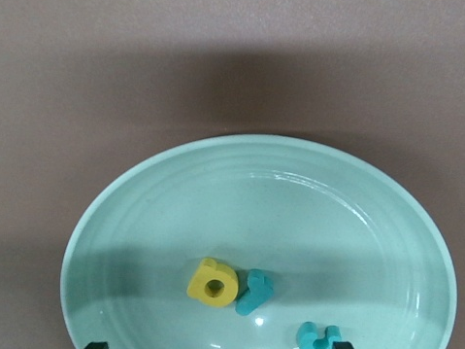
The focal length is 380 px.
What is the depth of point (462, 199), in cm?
18.5
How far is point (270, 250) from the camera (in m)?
0.198
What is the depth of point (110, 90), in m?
0.170
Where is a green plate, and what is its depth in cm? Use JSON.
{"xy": [353, 256], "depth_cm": 19.7}
